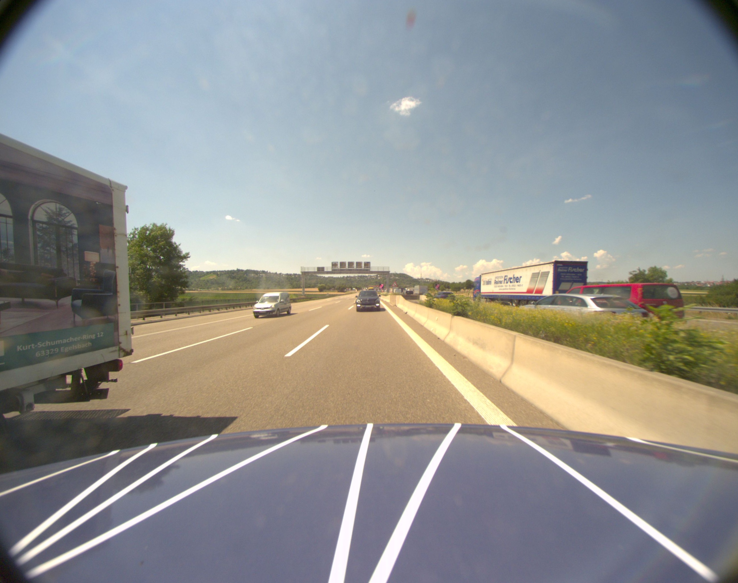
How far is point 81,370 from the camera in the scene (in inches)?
112

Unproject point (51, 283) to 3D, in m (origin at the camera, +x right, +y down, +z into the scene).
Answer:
(-3.21, -0.11, 2.61)

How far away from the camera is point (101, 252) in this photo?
10.2 feet

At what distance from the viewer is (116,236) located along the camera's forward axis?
330cm

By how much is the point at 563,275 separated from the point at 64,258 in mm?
24198

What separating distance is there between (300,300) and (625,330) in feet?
166

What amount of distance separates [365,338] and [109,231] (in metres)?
7.31

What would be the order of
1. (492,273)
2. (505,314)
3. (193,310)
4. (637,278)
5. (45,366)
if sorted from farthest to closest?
(637,278) > (492,273) > (193,310) > (505,314) > (45,366)

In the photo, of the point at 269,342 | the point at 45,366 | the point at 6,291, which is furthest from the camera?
the point at 269,342

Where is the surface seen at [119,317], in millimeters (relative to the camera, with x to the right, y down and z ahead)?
(-3192, 289, 3298)

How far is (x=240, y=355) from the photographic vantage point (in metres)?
7.30

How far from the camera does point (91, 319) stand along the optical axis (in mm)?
2967

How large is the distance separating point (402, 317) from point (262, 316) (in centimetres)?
934

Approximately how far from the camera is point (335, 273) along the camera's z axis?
61933 millimetres

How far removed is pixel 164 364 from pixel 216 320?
12060mm

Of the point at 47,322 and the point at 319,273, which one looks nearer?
the point at 47,322

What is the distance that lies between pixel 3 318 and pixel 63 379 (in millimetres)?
791

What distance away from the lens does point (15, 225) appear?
2356mm

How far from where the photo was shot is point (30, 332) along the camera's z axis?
7.99 feet

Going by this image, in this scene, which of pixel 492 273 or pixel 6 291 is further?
pixel 492 273

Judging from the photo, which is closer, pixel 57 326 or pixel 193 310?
pixel 57 326

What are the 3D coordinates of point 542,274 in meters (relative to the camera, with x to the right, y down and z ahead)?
(14.35, -1.66, 21.61)

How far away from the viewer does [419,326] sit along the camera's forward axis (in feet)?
38.9
